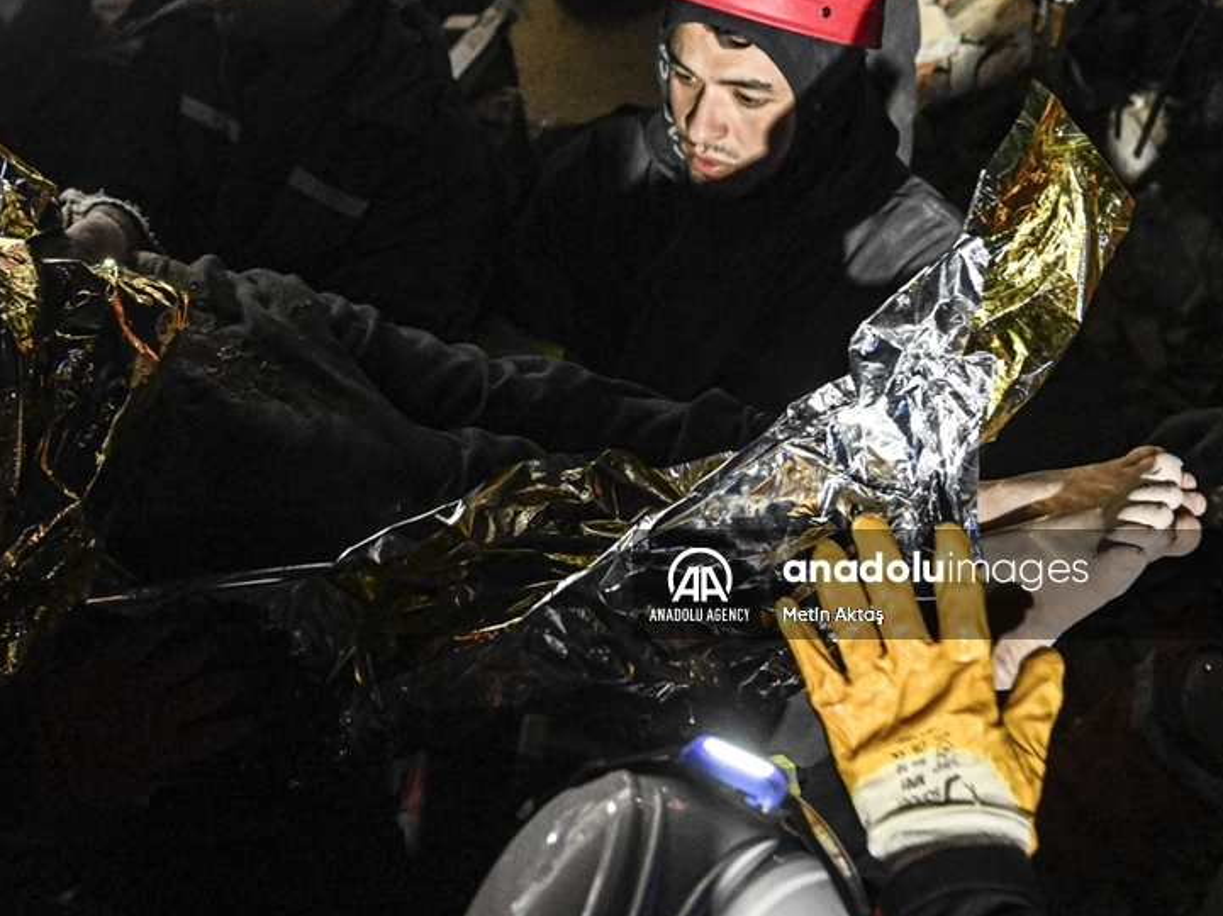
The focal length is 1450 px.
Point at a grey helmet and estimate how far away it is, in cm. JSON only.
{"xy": [667, 891], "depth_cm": 100.8}
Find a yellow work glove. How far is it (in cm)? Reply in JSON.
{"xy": [925, 703], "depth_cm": 109.7}
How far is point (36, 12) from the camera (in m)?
1.699
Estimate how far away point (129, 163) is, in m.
1.595
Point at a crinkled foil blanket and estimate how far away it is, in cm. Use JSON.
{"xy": [759, 509], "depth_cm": 114.8}
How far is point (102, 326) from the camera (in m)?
1.040
